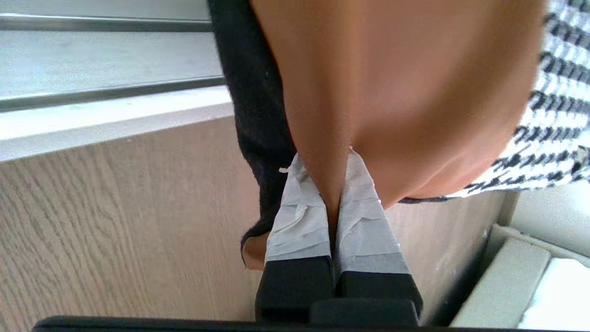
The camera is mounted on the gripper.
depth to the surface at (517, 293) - 59.7in
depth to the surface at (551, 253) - 67.4in
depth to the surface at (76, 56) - 7.2in
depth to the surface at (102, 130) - 8.2in
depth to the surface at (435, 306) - 57.5in
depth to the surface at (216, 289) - 16.7in
